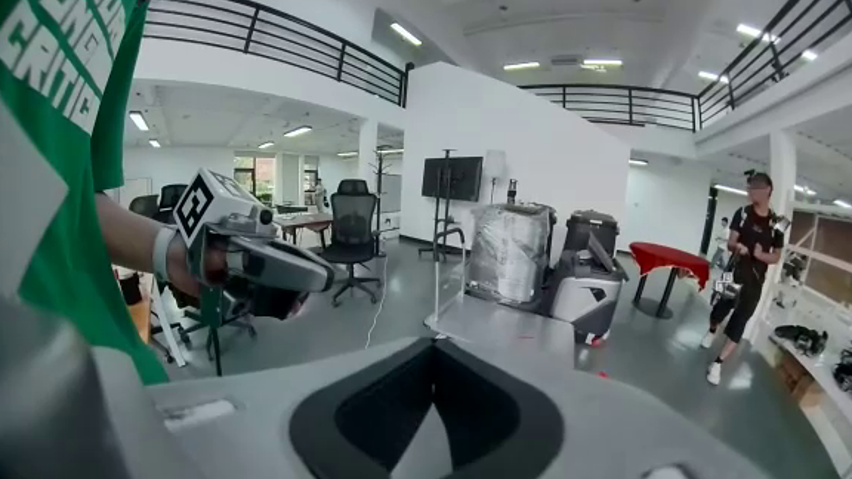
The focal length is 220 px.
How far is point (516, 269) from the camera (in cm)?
186.3
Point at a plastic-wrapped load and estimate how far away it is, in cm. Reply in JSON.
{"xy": [511, 238], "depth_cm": 186.7}
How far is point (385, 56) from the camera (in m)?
4.999
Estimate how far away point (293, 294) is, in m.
0.211
